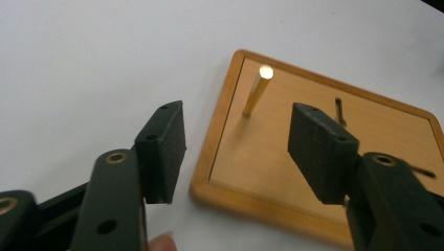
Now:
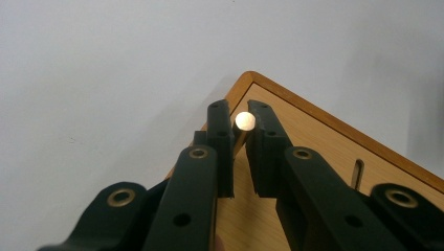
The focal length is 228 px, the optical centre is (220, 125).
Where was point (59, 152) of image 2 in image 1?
[132, 106]
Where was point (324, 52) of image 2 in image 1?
[356, 73]
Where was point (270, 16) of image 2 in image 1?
[311, 37]
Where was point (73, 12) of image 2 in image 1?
[156, 13]
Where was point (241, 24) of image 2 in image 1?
[285, 40]
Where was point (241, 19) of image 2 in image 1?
[285, 36]
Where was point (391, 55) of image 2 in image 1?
[423, 86]
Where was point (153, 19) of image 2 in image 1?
[214, 26]
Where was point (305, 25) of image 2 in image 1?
[342, 49]
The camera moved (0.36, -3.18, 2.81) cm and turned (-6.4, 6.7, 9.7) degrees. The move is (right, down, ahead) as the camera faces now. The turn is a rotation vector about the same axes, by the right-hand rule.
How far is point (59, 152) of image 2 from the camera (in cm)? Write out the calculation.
In image 1: (132, 106)
Lens distortion: small
Corrected for the turn = (132, 106) rotated by (6.4, -6.7, -9.7) degrees = (94, 97)
Shift in y = 97 - 152 = -55 px
Pixels from centre = 97 - 125 = -28 px
Depth = (focal length * move down - pixels from centre * move ahead) / shift = (228 * (-3.18) - (-28) * 2.81) / (-55) = (-725.04 - (-78.68)) / (-55) = -646.36 / (-55) = 11.8 cm
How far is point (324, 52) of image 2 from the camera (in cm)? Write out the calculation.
In image 1: (356, 73)
Lens distortion: small
Corrected for the turn = (356, 73) rotated by (6.4, -6.7, -9.7) degrees = (314, 30)
Shift in y = 30 - 52 = -22 px
Pixels from centre = 30 - 125 = -95 px
Depth = (focal length * move down - pixels from centre * move ahead) / shift = (228 * (-3.18) - (-95) * 2.81) / (-22) = (-725.04 - (-266.95)) / (-22) = -458.09 / (-22) = 20.8 cm
